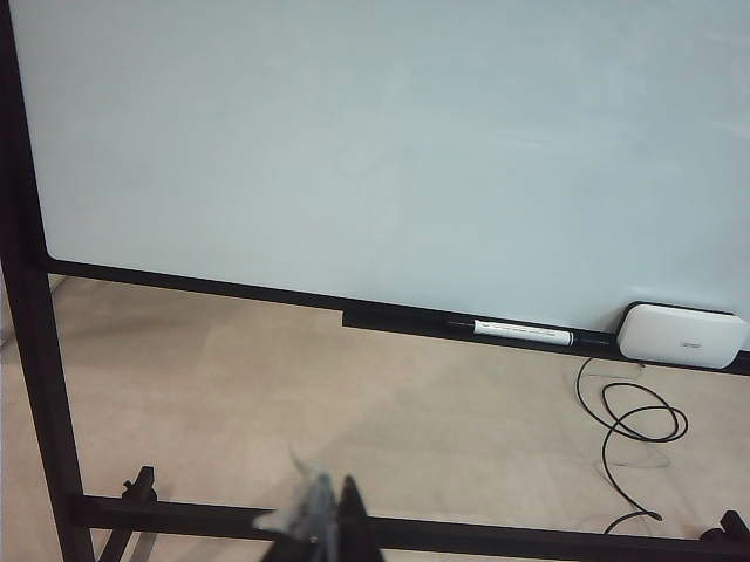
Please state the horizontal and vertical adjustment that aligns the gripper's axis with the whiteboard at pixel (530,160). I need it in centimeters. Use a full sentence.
To center the whiteboard at pixel (530,160) on the tool axis, the gripper moves 13.9cm right and 6.1cm down.
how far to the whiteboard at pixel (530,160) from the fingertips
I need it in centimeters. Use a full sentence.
The distance from the fingertips to the whiteboard at pixel (530,160) is 44.8cm.
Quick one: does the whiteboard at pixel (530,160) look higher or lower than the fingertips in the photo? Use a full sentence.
In the photo, the whiteboard at pixel (530,160) appears higher than the fingertips.
